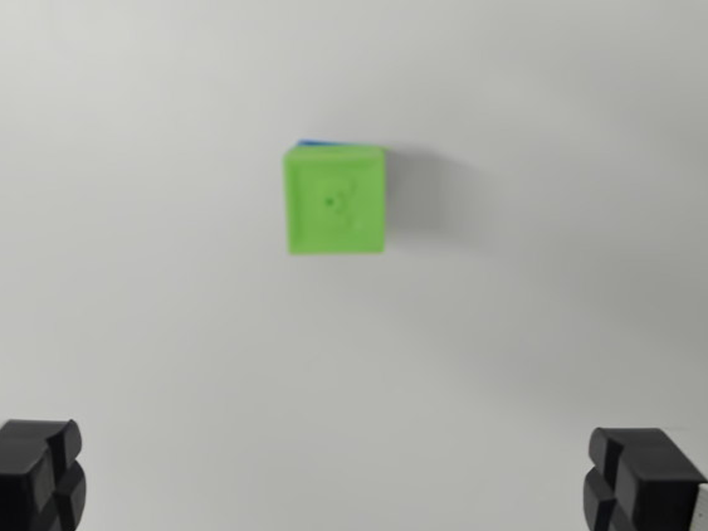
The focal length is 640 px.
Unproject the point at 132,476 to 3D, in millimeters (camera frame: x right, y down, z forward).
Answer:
(-176, 167, 505)

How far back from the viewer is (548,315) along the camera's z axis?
0.475 meters

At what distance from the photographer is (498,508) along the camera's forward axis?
517 mm

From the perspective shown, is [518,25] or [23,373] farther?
[23,373]

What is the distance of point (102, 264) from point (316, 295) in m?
0.156

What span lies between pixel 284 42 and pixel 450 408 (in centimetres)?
29.3

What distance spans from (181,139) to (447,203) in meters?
0.190

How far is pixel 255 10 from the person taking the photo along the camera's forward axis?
0.418 m

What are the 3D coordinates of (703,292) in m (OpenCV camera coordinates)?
(0.255, 0.020, 0.470)

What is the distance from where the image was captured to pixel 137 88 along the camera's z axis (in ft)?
1.408

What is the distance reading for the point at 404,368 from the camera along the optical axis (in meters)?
0.484

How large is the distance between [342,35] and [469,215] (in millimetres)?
150

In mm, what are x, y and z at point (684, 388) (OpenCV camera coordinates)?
(251, 93, 489)

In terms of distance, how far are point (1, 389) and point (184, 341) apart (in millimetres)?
145

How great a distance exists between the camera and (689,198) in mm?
452

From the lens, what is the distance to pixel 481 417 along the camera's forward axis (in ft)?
1.624

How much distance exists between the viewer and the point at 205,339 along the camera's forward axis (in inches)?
18.75

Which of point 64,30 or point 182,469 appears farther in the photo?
point 182,469

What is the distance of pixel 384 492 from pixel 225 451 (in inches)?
5.16

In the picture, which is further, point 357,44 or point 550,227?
point 550,227

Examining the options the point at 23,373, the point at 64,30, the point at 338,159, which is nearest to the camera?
the point at 338,159

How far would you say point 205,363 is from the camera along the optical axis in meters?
0.481

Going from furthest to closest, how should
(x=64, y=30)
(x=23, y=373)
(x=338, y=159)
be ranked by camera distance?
(x=23, y=373)
(x=64, y=30)
(x=338, y=159)
